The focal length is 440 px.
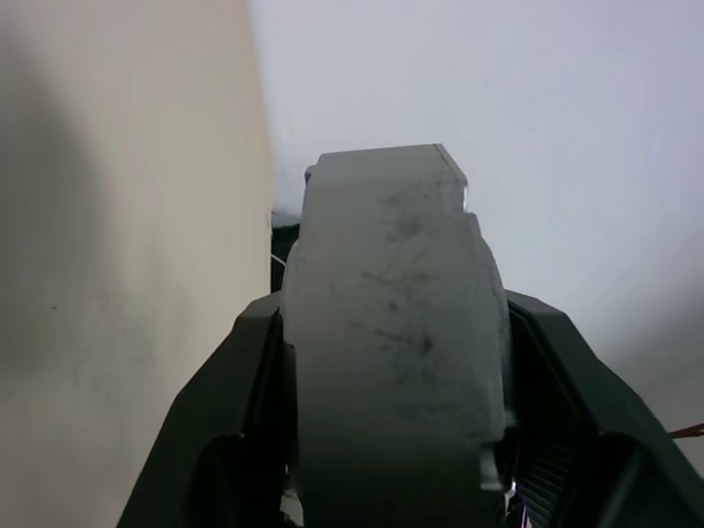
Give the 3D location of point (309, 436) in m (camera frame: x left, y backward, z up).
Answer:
(0.006, -0.061, -0.024)

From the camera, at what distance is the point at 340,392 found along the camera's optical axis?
2.41 inches

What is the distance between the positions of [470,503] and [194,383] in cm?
4.2

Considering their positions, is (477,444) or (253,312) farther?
(253,312)

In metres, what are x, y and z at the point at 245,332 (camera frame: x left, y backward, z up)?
(0.018, -0.072, -0.012)

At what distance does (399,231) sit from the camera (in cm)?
7.4

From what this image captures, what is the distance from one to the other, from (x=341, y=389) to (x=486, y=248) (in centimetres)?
3.4

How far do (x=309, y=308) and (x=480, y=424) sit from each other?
0.097 feet

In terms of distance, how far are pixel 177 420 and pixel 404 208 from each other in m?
0.049

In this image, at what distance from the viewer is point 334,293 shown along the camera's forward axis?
6.8 centimetres

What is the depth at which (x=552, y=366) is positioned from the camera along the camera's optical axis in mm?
63

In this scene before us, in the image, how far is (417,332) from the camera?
0.206 feet

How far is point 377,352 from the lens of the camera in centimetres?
6.2

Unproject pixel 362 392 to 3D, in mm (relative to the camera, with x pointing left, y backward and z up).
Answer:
(-1, -61, -18)

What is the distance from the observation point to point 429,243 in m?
0.071

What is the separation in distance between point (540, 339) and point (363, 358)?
2.8 cm

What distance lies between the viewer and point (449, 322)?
6.3cm

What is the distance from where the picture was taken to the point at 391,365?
61 mm
